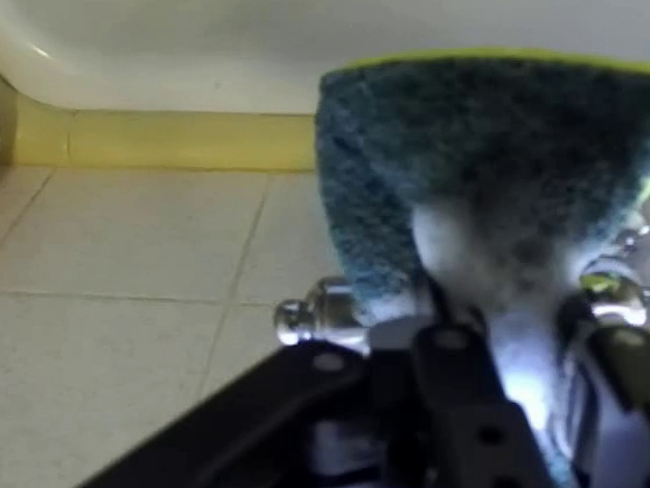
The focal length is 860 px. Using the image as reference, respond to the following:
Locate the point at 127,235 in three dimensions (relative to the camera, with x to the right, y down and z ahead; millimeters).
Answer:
(-85, -4, 371)

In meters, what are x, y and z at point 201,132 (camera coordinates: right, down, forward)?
(-0.059, -0.054, 0.409)

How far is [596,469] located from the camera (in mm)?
123

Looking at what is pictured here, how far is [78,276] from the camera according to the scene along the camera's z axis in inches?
13.83

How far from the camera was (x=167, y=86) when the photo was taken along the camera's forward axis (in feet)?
1.349

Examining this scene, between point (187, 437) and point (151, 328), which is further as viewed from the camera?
point (151, 328)

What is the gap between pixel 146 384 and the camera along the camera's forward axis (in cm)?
30.5

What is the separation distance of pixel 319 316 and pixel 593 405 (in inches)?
3.15

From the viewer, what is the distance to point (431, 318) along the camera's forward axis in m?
0.147

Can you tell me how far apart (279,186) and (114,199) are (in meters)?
0.076

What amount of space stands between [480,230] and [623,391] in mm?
41

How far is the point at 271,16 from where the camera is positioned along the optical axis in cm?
44.3

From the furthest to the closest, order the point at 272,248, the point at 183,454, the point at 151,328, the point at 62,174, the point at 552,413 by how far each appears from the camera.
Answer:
the point at 62,174 → the point at 272,248 → the point at 151,328 → the point at 552,413 → the point at 183,454

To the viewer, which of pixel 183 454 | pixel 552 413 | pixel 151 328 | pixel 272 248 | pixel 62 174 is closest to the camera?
pixel 183 454

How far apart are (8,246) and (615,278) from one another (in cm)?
26.9

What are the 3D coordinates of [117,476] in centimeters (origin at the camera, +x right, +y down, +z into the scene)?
(-2.4, 2.6, 9.8)

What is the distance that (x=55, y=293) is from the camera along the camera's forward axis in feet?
1.124

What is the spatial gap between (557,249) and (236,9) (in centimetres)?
33.9

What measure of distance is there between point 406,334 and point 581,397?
0.029m

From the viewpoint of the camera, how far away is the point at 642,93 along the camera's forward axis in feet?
0.447

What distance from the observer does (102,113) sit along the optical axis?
41.7cm

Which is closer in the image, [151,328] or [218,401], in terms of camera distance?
[218,401]
